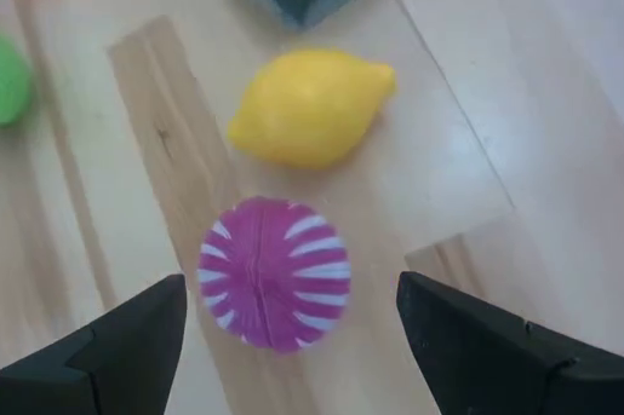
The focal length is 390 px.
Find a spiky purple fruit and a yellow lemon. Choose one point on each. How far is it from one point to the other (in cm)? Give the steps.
Spiky purple fruit: pixel (274, 275), depth ≈ 12.4 cm
Yellow lemon: pixel (312, 105), depth ≈ 13.1 cm
Gap across the image ≈ 5.7 cm
Depth gap = 13.1 − 12.4 = 0.7 cm
Straight-line distance = √(gap across the image² + depth gap²) = √(5.7² + 0.7²) = 5.7 cm
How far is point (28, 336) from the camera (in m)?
0.195
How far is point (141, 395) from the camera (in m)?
0.075
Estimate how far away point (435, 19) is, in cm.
15.9
